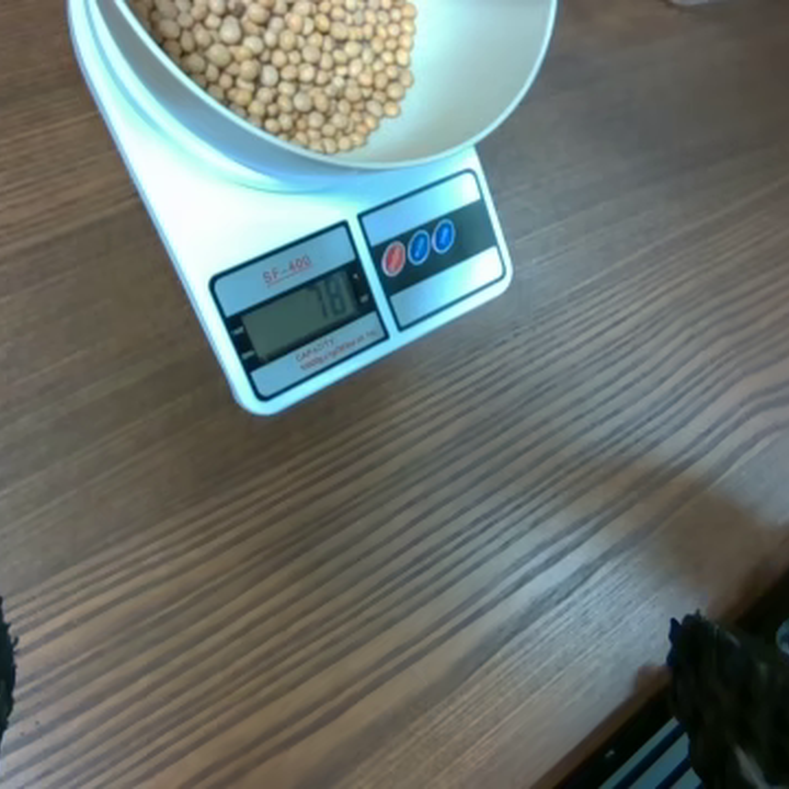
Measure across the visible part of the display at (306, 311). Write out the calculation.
Real size ≈ 5.0 cm
Opposite edges: (249, 340), (351, 289)
Size in the image = sqrt((351 - 249)^2 + (340 - 289)^2) = 114 px
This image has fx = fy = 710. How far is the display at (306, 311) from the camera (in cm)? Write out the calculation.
Depth = focal length * real size / size in the image = 710 * 5.0 / 114 = 31.1 cm
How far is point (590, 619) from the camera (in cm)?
38.4
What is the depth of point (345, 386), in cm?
32.6
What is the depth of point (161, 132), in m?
0.252
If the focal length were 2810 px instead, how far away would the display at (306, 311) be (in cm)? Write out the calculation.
Depth = focal length * real size / size in the image = 2810 * 5.0 / 114 = 123.2 cm
